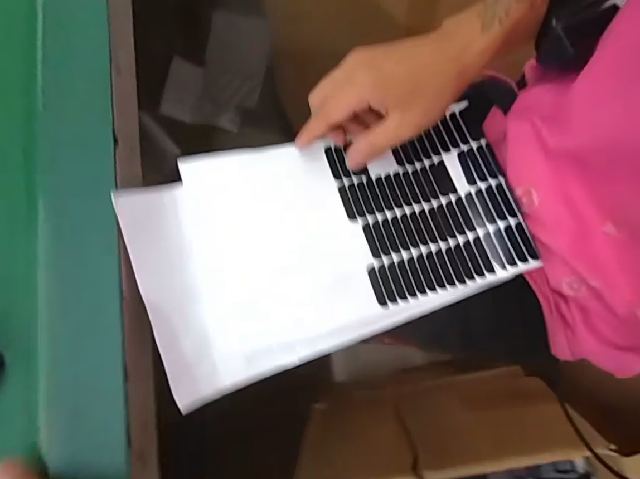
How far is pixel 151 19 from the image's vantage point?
103.4 centimetres

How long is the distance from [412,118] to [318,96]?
0.08m

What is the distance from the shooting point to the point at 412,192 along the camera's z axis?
370mm

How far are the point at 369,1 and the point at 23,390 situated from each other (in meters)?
0.62

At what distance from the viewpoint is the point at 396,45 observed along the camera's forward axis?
1.034 feet

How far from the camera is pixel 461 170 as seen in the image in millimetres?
369

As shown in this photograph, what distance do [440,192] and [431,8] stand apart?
1.215 ft

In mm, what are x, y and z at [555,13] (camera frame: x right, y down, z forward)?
(187, -180, 321)

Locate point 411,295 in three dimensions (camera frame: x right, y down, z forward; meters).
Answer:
(0.077, 0.047, 0.337)

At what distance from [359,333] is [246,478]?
41.5cm

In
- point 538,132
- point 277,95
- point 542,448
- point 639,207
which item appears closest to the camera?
point 639,207

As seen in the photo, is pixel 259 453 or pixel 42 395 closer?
pixel 42 395

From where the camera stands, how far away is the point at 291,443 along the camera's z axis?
0.66 metres

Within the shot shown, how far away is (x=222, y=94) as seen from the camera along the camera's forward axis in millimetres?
1085

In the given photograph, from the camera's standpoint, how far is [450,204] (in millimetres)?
366

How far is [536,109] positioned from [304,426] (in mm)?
584

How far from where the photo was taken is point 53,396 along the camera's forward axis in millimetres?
310

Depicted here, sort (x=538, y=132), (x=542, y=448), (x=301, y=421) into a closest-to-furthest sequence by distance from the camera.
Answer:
(x=538, y=132), (x=542, y=448), (x=301, y=421)

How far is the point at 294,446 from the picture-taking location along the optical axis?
65.0 centimetres

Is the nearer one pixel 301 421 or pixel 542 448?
pixel 542 448

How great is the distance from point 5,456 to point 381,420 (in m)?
0.53

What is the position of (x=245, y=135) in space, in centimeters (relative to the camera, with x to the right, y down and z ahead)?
(-20.0, -27.7, 107.3)

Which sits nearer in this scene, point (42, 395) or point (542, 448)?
point (42, 395)
